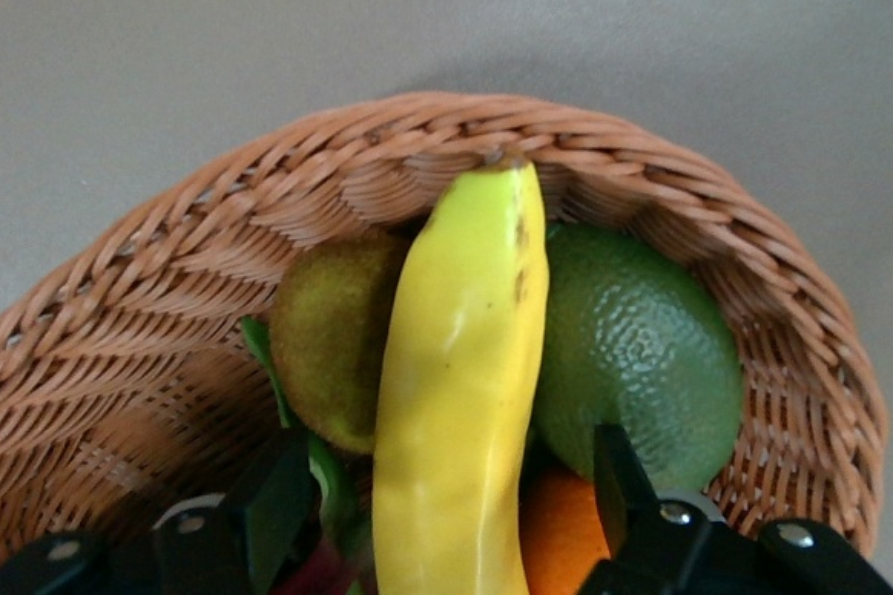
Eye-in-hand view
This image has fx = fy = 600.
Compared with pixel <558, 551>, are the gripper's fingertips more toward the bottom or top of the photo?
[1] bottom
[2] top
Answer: 2
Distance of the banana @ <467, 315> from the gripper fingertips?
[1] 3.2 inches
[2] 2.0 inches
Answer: 2
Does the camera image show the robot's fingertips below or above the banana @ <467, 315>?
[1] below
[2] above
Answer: 1
